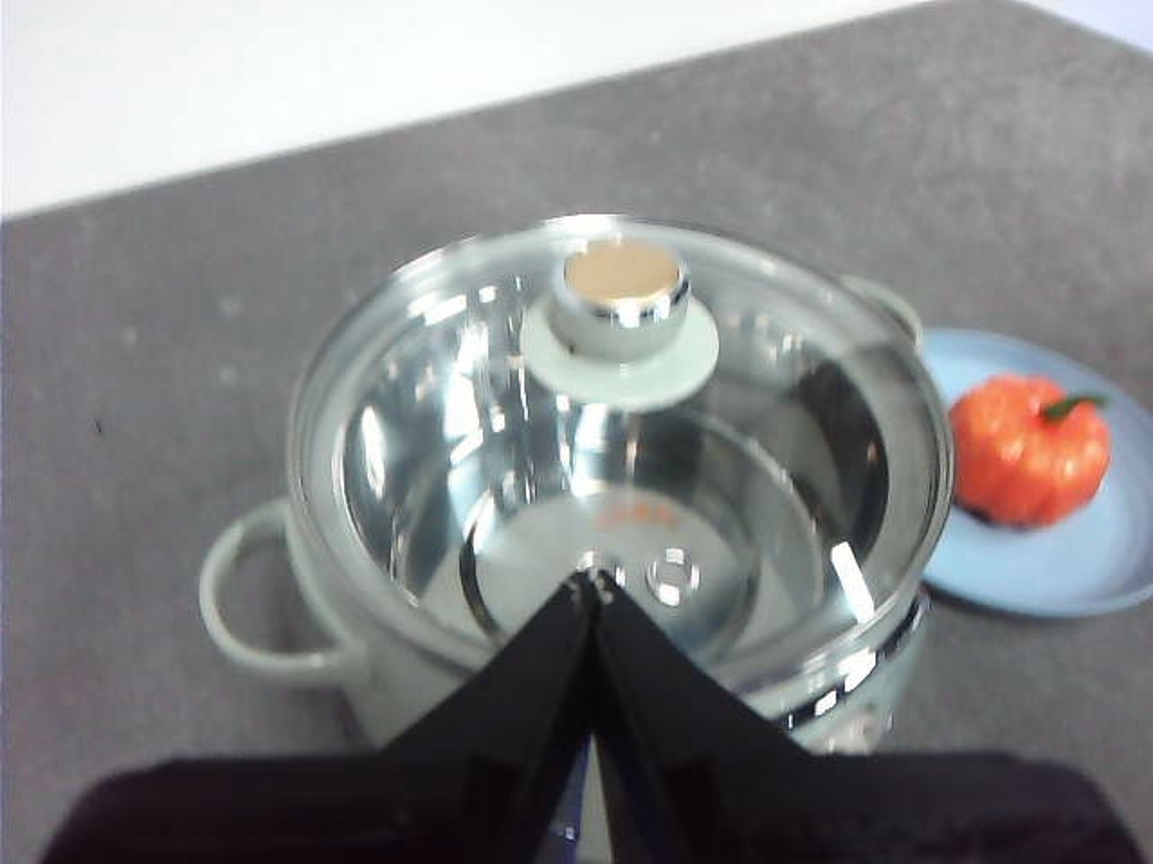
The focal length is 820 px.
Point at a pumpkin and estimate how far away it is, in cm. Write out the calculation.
Position in the image: (1027, 445)
Edges: (1031, 377), (1031, 528)
Apparent size = 528 - 377 = 151 px
Actual size ≈ 8.1 cm
Depth = focal length × actual size / apparent size = 820 × 8.1 / 151 = 44.0 cm
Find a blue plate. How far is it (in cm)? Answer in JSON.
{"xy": [1081, 569], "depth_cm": 41.3}
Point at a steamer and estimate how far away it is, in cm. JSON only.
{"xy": [418, 683], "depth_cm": 25.0}
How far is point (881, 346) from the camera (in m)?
0.335
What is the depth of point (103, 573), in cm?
42.0
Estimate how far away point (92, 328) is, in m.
0.559
